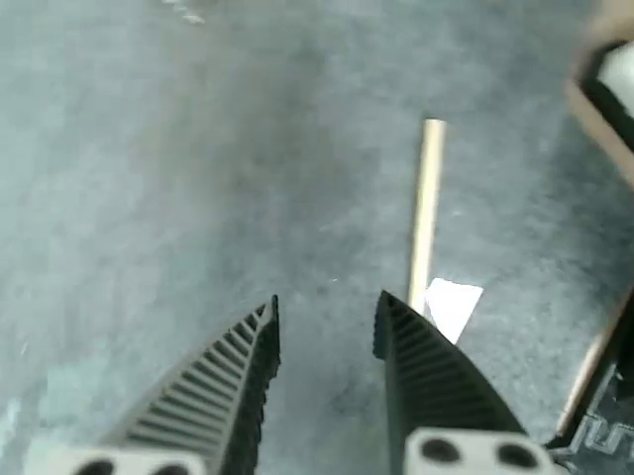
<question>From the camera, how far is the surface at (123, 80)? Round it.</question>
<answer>Around 0.18 metres.</answer>
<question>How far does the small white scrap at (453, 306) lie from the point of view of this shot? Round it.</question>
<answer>Around 0.18 metres.</answer>
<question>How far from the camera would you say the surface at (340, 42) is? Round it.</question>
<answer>0.17 metres or so.</answer>
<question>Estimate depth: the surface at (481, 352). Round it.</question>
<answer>Its depth is about 0.18 metres.</answer>
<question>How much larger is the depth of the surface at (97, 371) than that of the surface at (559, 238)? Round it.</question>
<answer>Roughly 0.03 metres farther from the camera.</answer>
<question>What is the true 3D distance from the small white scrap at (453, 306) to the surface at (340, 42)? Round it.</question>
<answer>Estimated: 0.11 metres.</answer>
